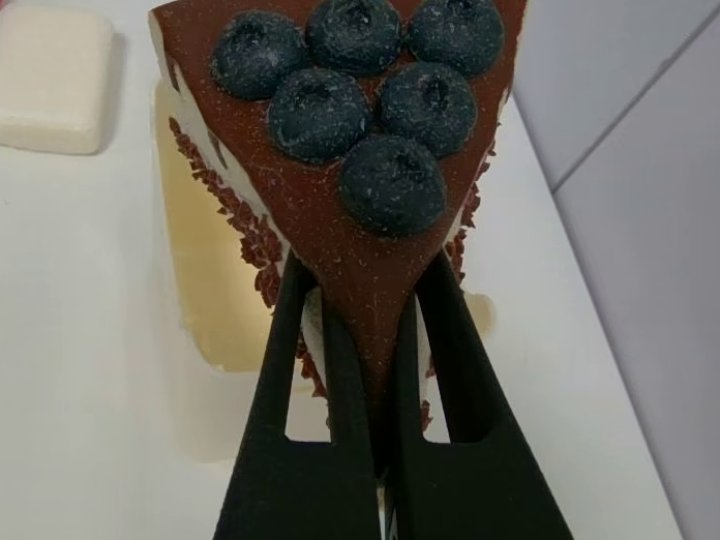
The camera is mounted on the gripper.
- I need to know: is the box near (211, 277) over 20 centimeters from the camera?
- yes
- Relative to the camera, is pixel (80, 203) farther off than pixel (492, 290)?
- no
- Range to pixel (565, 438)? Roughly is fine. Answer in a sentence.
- In this image, the depth of pixel (565, 438) is roughly 35 centimeters.
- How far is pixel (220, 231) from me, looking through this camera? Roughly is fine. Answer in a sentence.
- Pixel (220, 231) has a depth from the camera of 34 centimeters.
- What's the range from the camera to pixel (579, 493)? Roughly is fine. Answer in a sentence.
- Seen from the camera, pixel (579, 493) lies at a depth of 34 centimeters.
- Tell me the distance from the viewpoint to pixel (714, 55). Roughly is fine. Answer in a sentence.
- The distance between the lens and pixel (714, 55) is 31 centimeters.
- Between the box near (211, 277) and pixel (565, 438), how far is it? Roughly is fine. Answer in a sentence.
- A string stretched from pixel (565, 438) to the box near (211, 277) would measure 20 centimeters.
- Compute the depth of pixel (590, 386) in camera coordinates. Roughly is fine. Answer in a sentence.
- Pixel (590, 386) appears at a camera distance of 37 centimeters.
